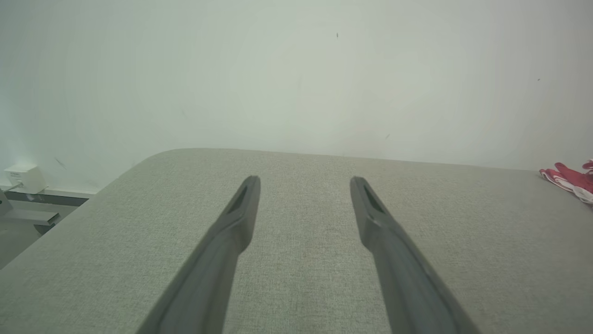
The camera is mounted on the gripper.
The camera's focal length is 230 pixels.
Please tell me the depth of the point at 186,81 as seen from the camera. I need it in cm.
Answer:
Somewhere near 60.4 cm.
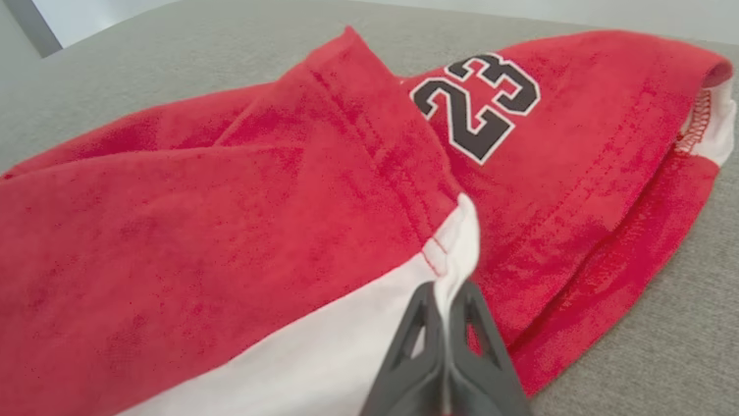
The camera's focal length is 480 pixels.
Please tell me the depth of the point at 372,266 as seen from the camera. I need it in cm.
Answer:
Somewhere near 13.7 cm.
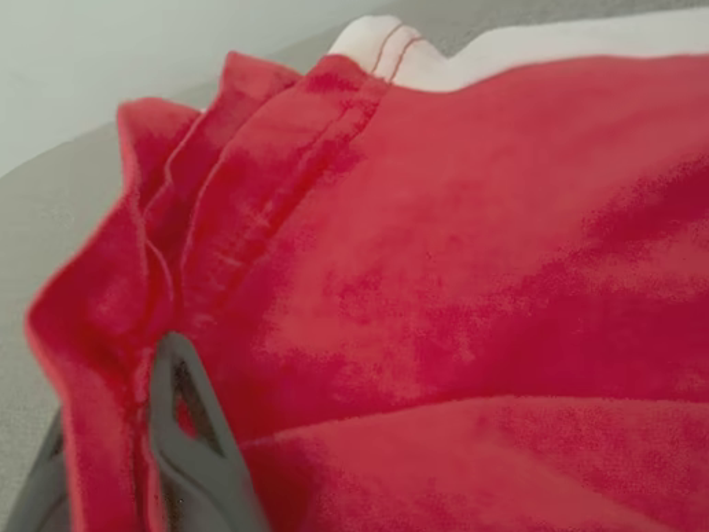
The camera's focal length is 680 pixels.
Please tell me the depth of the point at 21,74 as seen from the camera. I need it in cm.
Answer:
Somewhere near 66.5 cm.
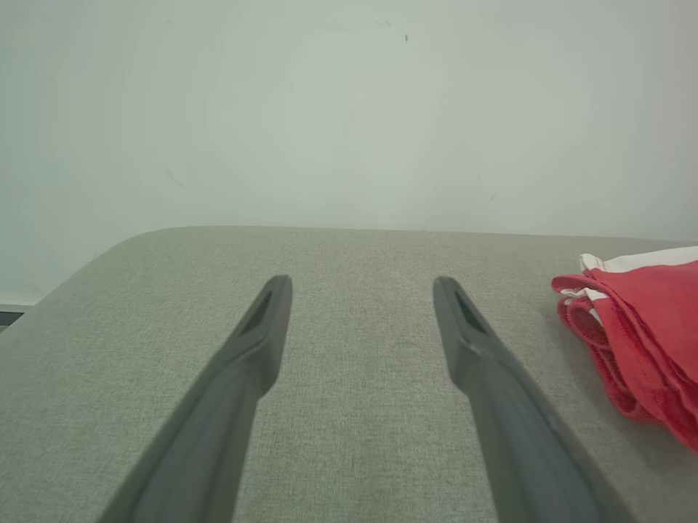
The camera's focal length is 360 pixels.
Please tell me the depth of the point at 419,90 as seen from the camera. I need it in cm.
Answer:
Somewhere near 58.6 cm.
